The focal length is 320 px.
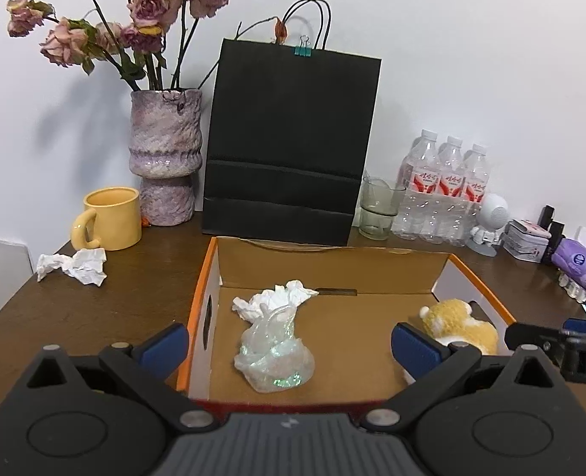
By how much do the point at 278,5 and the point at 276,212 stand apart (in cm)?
39.3

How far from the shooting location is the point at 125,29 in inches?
12.18

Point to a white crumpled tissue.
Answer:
(277, 301)

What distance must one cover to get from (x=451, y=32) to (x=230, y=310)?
65.4 cm

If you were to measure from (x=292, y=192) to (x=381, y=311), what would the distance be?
0.781 feet

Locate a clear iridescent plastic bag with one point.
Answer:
[273,356]

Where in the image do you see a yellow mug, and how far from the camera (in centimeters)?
(109, 217), 42.1 centimeters

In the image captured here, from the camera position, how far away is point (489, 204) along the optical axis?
59.7 cm

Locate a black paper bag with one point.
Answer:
(288,145)

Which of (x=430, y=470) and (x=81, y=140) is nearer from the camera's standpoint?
(x=430, y=470)

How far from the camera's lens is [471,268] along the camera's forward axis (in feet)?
1.82

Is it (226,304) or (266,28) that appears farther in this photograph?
(266,28)

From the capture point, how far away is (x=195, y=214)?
60.5 centimetres

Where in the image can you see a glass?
(377, 209)

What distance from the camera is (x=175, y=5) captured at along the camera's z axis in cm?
32.4

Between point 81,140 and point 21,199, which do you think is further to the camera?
point 21,199

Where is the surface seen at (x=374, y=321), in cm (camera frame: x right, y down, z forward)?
(10.2, 10.4, 37.9)

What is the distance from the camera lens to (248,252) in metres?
0.39

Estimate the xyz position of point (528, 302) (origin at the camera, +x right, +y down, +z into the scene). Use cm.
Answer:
(43.4, 11.4, 46.0)

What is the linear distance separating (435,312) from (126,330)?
350 millimetres

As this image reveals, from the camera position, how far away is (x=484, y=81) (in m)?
0.53

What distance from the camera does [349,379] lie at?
0.950 feet
